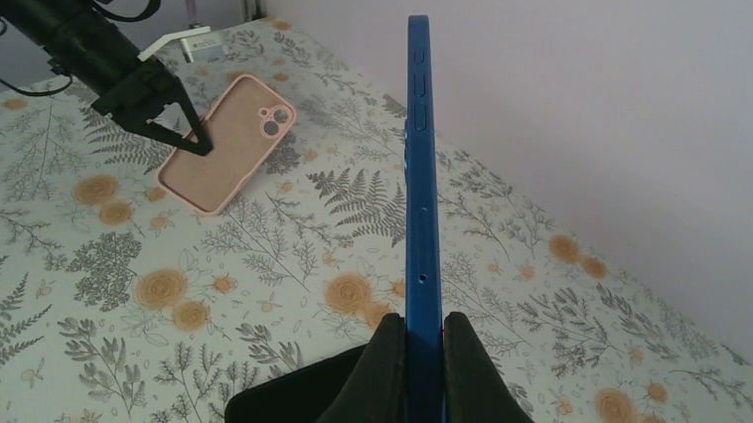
Along its longest axis, how long is the pink phone case at 248,119?
Answer:
14.7 cm
Width across the pink phone case at 248,119, please.
Answer:
6.7 cm
Tell me the distance from the viewpoint to the blue phone at 424,321.
Answer:
8.5 cm
